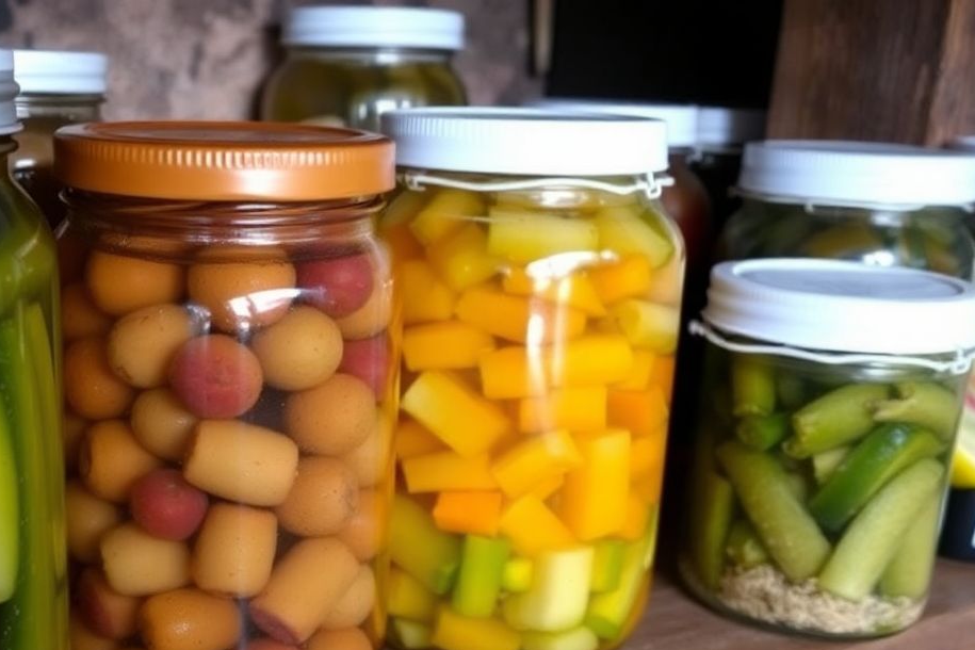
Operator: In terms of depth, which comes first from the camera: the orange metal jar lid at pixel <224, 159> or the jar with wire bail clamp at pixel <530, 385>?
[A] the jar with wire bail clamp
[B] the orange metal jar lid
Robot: B
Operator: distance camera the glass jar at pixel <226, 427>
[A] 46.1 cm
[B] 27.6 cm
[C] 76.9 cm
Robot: A
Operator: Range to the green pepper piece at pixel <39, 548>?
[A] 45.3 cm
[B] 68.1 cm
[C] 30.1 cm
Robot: A
